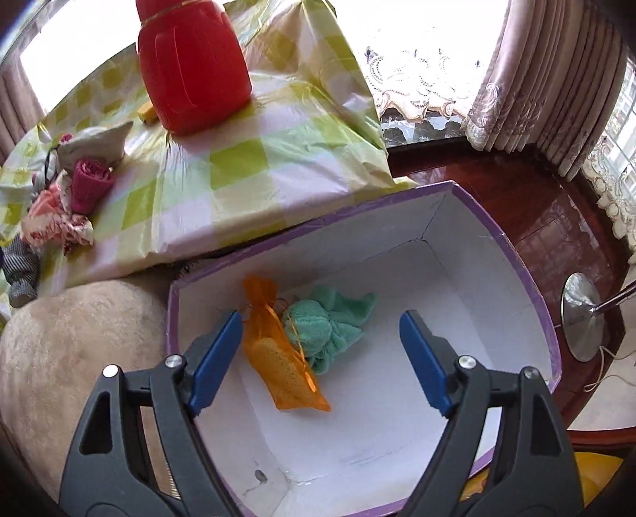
(1) I want to know how far the surface at 282,339 is from the camera. Give it in centimeters. Use a full sentence.
Solution: From the lens, the surface at 282,339 is about 21.3 centimeters away.
(2) Say the depth of the surface at 410,157. Give it in centimeters. Use a full sentence.
Solution: Seen from the camera, the surface at 410,157 lies at a depth of 105.1 centimeters.
(3) The surface at 441,251 and the surface at 485,212: which of them is farther from the lens? Use a full sentence.
Solution: Between the surface at 441,251 and the surface at 485,212, the one lying at greater depth is the surface at 441,251.
(4) What's the camera's distance to the surface at 489,262? Give it in centimeters. Use a full sentence.
Solution: From where the picture was taken, the surface at 489,262 is about 21.1 centimeters away.
(5) What is the distance between the camera and the surface at 319,94? Give it in centimeters. Use a full sentence.
Solution: The surface at 319,94 appears at a camera distance of 25.4 centimeters.
